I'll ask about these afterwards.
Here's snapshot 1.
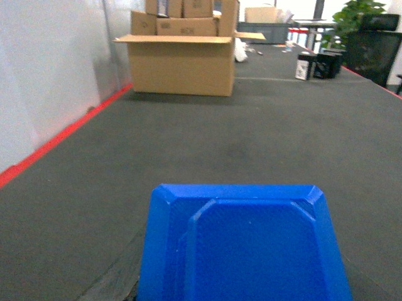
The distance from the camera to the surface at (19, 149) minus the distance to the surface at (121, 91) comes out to -55.2 centimeters.
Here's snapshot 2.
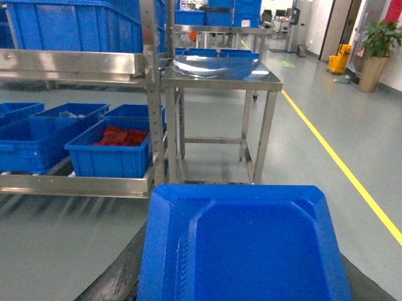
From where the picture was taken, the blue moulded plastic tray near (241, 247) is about 6.3 centimeters away.
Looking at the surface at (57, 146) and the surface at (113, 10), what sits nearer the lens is the surface at (113, 10).
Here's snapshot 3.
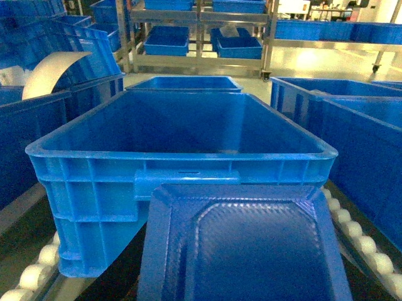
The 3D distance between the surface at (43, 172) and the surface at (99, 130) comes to 18.3 centimeters.
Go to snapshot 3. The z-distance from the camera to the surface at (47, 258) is 33.5 centimeters.
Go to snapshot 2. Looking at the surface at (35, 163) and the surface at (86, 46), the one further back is the surface at (35, 163).
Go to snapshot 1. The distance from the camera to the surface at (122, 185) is 58.3 centimeters.
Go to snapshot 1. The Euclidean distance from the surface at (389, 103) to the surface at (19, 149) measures 137.6 centimeters.
